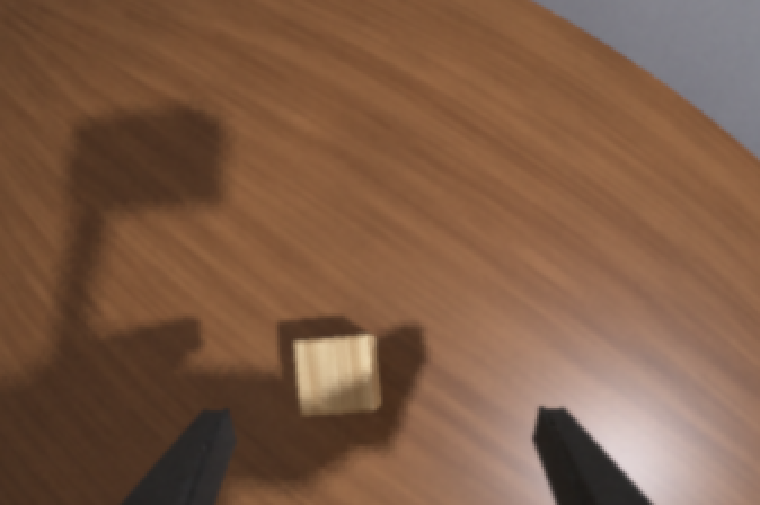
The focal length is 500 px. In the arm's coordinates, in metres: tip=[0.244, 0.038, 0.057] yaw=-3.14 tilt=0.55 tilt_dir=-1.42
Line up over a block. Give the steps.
Block: at (337, 375)
Where the gripper would land: (401, 398)
Error right in the image ≈ -0.018 m
Error up in the image ≈ 0.009 m
Image right, in the arm's axes = (cos(yaw), sin(yaw)) = (cos(-3.14), sin(-3.14)) = (-1.000, -0.002)
Image up, in the arm's axes = (-sin(yaw), cos(yaw)) = (0.002, -1.000)
Move = error right · image right + error up · image up = -0.018 · (-1.000, -0.002) + 0.009 · (0.002, -1.000) = (0.018, -0.009) m
New position = tip + move = (0.244, 0.038) + (0.018, -0.009) = (0.262, 0.029) m
Distance to move = √(0.018² + (-0.009)²) = 0.02012 m
Already lined up (within 0.02 m)? 0.02012 ≥ 0.02, so no
